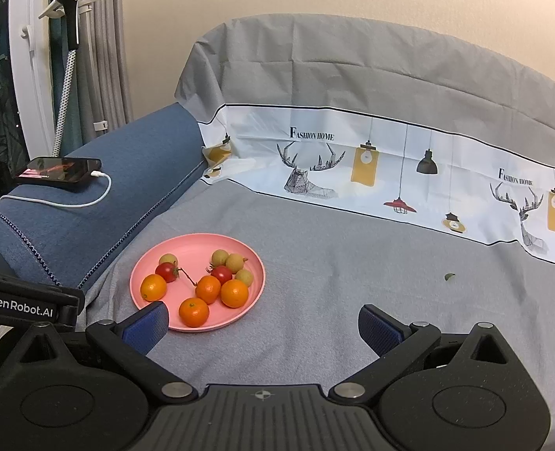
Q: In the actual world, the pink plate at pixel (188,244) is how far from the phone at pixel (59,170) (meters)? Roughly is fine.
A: around 0.25 meters
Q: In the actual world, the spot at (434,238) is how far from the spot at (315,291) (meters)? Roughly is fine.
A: around 0.31 meters
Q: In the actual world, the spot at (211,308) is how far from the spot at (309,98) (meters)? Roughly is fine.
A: around 0.57 meters
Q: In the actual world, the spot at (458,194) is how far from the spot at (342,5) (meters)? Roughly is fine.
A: around 0.64 meters
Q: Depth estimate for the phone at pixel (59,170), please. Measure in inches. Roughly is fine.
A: around 14 inches
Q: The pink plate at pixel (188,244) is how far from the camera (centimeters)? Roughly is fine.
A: around 48 centimeters
